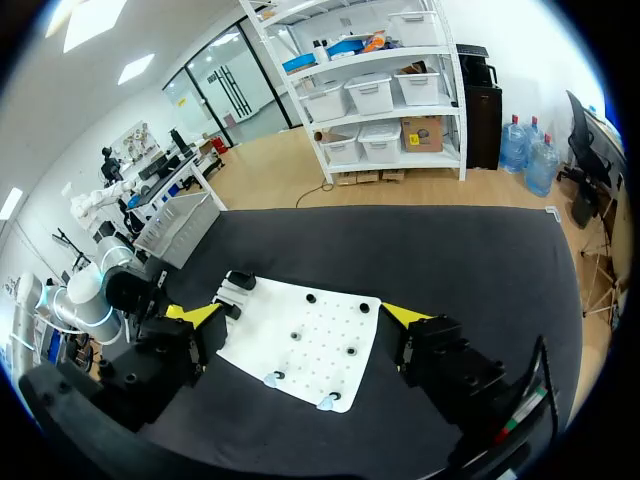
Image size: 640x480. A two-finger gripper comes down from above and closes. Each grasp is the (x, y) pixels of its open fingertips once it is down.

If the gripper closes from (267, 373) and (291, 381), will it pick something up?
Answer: Yes

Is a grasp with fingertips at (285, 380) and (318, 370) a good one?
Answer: No

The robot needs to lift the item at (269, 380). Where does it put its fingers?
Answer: [[262, 375], [295, 381]]

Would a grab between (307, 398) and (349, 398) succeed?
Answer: No

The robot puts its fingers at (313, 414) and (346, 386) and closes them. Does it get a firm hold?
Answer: Yes

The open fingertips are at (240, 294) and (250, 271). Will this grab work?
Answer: Yes

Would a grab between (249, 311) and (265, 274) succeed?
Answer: No

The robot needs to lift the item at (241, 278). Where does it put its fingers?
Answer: [[241, 298], [250, 269]]

